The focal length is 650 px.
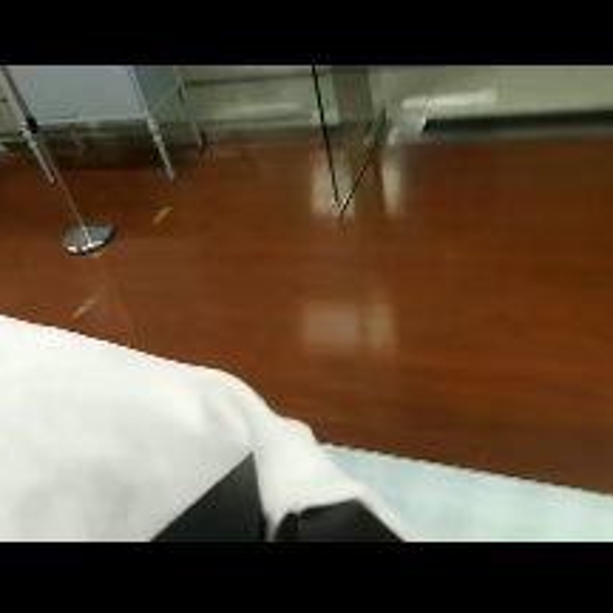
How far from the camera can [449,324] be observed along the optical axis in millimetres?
1830

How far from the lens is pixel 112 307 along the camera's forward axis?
2.15m

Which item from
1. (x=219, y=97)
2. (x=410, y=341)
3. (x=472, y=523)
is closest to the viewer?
(x=472, y=523)

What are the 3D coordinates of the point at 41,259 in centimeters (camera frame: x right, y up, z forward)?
(-101.9, 18.1, 245.6)

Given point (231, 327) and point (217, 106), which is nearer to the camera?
point (231, 327)

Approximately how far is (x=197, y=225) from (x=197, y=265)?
9.62 inches

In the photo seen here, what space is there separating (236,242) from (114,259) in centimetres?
46.5

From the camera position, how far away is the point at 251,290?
6.831 ft

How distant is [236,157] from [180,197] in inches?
12.31

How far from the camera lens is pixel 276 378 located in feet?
5.85

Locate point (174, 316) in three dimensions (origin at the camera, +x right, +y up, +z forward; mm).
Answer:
(-421, -31, 2055)

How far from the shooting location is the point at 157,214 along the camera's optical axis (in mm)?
2529

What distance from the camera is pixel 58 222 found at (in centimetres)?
263.2

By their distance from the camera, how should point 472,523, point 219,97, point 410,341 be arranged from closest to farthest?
point 472,523 → point 410,341 → point 219,97

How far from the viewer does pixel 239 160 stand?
106.41 inches

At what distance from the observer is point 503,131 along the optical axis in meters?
2.50

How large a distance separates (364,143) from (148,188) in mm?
893

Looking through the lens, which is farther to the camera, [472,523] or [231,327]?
[231,327]

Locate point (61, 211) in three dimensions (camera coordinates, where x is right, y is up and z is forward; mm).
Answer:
(-1028, 399, 2694)

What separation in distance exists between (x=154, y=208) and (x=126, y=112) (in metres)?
0.37

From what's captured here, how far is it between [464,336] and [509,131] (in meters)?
1.06

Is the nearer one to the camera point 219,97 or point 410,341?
point 410,341

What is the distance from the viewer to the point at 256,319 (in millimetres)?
1980
